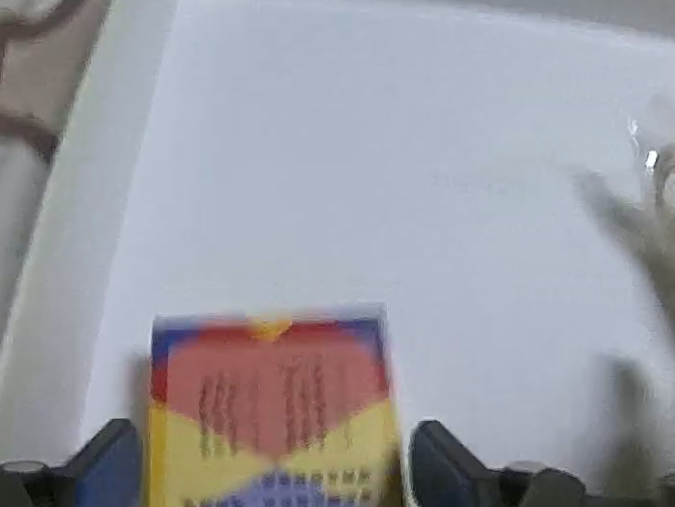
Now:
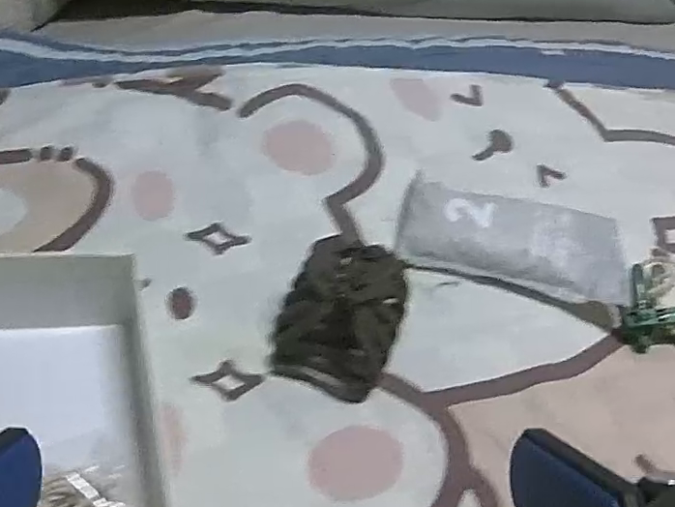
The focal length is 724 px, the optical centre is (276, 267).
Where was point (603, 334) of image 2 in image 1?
out of view
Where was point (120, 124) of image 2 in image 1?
out of view
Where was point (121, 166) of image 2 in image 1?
out of view
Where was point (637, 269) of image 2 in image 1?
out of view
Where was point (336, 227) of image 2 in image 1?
out of view
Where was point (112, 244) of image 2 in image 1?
out of view
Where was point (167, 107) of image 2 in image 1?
out of view
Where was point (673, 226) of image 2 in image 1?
out of view
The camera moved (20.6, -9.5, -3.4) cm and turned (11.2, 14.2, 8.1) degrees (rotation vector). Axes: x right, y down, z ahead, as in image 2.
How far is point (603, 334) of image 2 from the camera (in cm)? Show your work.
In image 1: out of view, so can't triangulate
Estimated depth ≈ 39.4 cm
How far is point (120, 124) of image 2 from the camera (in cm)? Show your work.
In image 1: out of view, so can't triangulate
Estimated depth ≈ 48.7 cm
